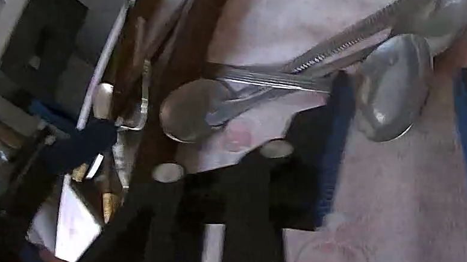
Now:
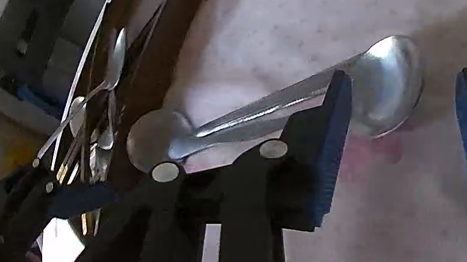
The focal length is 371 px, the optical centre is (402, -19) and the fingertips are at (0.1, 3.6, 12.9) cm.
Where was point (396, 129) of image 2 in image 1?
[456, 41]
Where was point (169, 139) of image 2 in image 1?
[207, 106]
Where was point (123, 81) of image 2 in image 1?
[156, 61]
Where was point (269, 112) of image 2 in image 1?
[317, 61]
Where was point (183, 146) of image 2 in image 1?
[222, 112]
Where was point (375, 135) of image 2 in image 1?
[438, 49]
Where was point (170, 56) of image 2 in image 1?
[206, 32]
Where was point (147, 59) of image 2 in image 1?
[182, 38]
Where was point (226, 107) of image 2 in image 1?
[271, 65]
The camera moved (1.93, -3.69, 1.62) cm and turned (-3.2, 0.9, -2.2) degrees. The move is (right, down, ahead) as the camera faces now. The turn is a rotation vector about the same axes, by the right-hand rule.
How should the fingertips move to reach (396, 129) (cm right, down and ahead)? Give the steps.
Match in image 1: (456, 41)
Lens distortion: small
Corrected for the turn = (456, 41) rotated by (3.2, -0.9, 2.2) degrees = (448, 22)
Shift in y = 22 - 129 = -107 px
Pixels from centre = 22 - (-19) = 41 px
Depth = (focal length · move down - pixels from centre · move ahead) / shift = (371 · (-3.69) - 41 · 1.62) / (-107) = (-1368.99 - 66.42) / (-107) = -1435.41 / (-107) = 13.4 cm
Right of the camera ≈ -0.2 cm
Down from the camera ≈ 5.7 cm
Offset = (right, down, depth) - fingertips = (-0.2, 5.7, 13.4) - (0.1, 3.6, 12.9) = (-0.3, 2.1, 0.5) cm
Between the fingers? no
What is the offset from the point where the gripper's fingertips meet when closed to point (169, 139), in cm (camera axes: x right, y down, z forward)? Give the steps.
Match in image 1: (207, 106)
Lens distortion: too large to triangulate
Estimated depth ≈ 18.4 cm
Right of the camera ≈ -14.7 cm
Down from the camera ≈ 9.9 cm
Offset = (right, down, depth) - fingertips = (-14.7, 9.9, 18.4) - (0.1, 3.6, 12.9) = (-14.8, 6.3, 5.5) cm
Between the fingers? no
